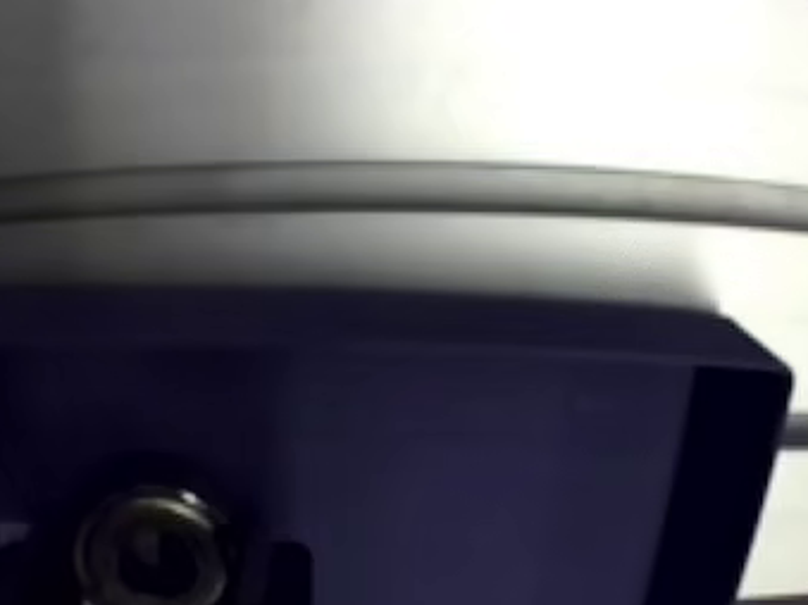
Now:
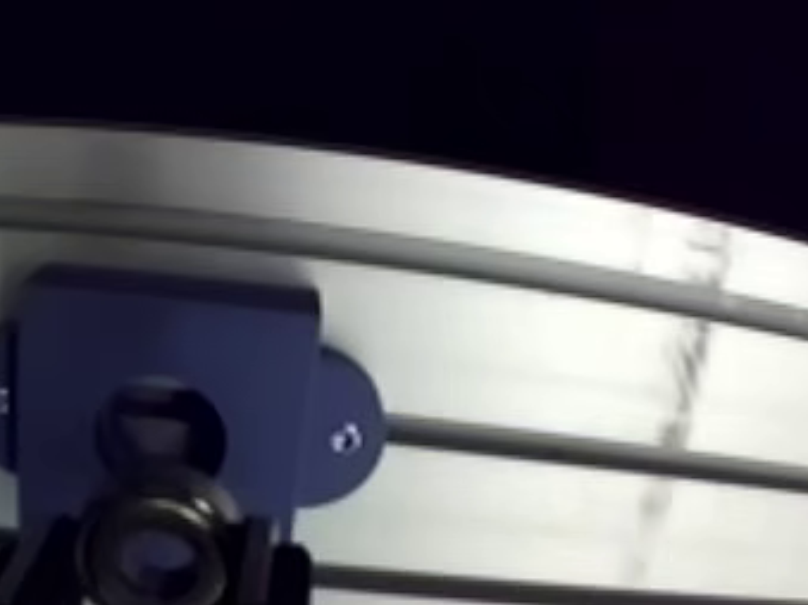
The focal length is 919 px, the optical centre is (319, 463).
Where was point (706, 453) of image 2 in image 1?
out of view
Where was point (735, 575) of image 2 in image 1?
out of view
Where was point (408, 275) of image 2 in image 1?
out of view
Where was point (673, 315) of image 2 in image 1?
out of view
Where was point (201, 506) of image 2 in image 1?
moved
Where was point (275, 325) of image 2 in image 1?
out of view
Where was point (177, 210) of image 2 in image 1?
out of view
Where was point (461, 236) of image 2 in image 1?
out of view
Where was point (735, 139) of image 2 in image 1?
out of view
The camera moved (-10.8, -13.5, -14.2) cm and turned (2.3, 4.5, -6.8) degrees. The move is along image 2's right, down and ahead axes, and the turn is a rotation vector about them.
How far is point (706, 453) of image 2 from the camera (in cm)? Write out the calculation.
Match in image 1: out of view, so can't triangulate
Estimated depth ≈ 26.7 cm
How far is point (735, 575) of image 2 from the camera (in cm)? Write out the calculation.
Match in image 1: out of view, so can't triangulate
Estimated depth ≈ 28.2 cm
